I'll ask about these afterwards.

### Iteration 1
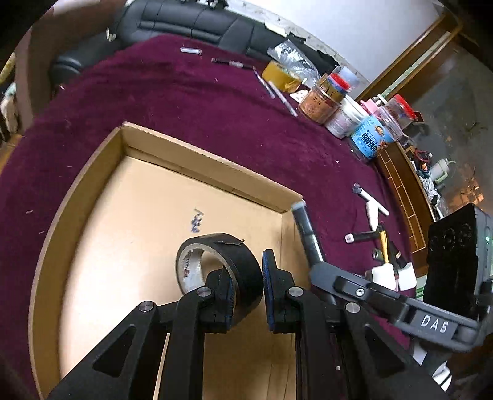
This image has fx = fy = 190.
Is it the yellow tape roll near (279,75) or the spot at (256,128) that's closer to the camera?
the spot at (256,128)
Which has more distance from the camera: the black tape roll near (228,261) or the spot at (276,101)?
the spot at (276,101)
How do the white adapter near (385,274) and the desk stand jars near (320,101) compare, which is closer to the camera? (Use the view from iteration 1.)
the white adapter

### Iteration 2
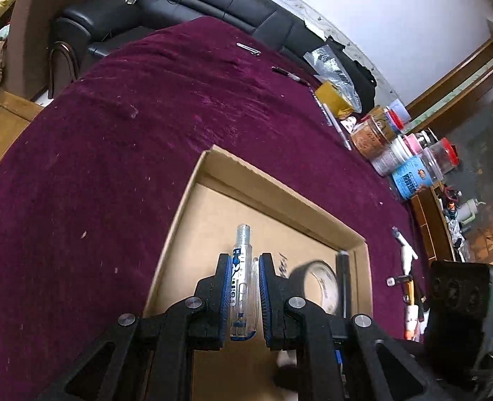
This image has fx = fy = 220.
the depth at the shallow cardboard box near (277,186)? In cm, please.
17.8 cm

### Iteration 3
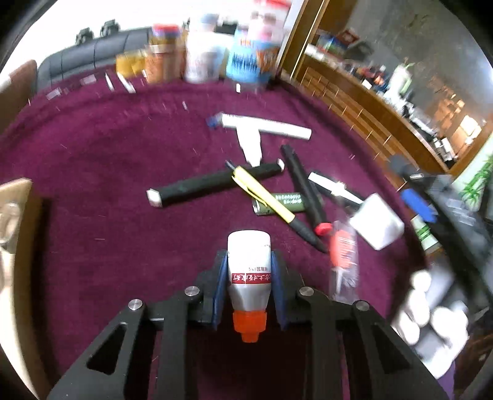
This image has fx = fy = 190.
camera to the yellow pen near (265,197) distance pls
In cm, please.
16.9 cm
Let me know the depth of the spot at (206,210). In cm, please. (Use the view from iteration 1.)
17.8 cm

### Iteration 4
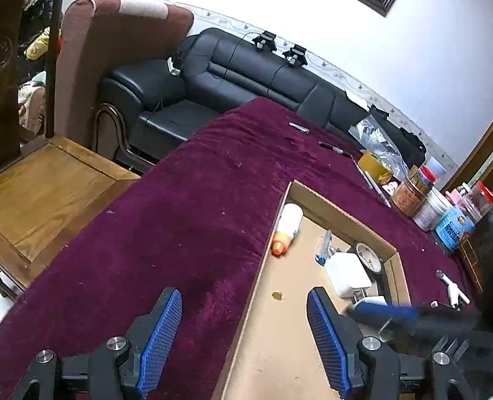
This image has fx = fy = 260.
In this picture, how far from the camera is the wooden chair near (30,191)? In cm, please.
46.3 cm
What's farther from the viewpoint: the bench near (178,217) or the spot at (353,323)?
the bench near (178,217)
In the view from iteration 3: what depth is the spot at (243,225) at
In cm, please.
17.1 cm
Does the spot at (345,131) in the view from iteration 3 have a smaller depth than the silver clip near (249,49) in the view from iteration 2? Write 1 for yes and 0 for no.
1
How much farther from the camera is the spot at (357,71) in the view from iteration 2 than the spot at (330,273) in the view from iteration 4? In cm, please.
95.2 cm
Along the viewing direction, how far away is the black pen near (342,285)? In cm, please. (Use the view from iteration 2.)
20.6 cm
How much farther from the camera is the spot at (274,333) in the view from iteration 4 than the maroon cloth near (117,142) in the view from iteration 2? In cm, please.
5.6 cm
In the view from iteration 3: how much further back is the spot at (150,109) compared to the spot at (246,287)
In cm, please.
13.8 cm
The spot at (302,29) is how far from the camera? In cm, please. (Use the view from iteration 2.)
101.9 cm
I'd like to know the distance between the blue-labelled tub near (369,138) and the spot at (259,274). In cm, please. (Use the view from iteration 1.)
49.3 cm
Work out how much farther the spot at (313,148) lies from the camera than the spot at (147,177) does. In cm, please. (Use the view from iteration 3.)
10.6 cm
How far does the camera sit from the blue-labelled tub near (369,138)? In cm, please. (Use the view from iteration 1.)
40.2 cm
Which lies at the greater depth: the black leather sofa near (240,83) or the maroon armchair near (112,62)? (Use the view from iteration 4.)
the black leather sofa
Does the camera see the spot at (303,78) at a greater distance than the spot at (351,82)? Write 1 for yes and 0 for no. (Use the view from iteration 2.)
0
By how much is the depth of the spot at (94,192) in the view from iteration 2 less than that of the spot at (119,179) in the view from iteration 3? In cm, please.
4.2 cm
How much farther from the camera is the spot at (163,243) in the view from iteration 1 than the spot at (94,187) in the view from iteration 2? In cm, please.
2.4 cm
